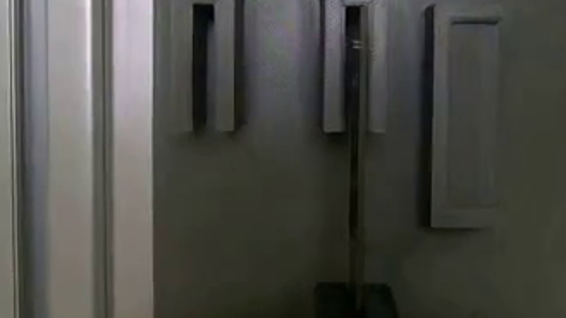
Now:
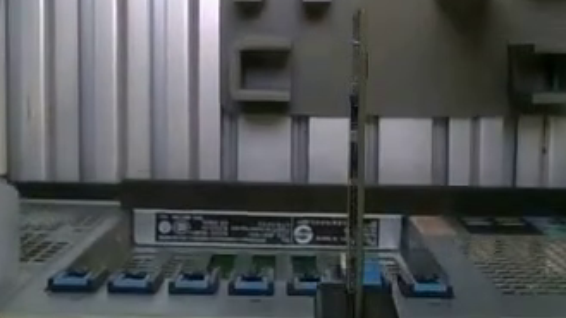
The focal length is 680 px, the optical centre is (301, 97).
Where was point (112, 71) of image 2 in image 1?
out of view
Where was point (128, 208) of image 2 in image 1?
out of view
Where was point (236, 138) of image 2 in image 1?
out of view
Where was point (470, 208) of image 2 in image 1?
out of view
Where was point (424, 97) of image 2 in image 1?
out of view
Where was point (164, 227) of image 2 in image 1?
out of view
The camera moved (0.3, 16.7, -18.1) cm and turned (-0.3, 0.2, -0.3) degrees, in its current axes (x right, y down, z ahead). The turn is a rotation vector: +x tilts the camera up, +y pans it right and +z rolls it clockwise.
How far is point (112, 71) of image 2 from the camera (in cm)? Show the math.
In image 1: out of view, so can't triangulate
Estimated depth ≈ 37.3 cm
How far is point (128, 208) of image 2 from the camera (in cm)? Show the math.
In image 1: out of view, so can't triangulate
Estimated depth ≈ 36.0 cm
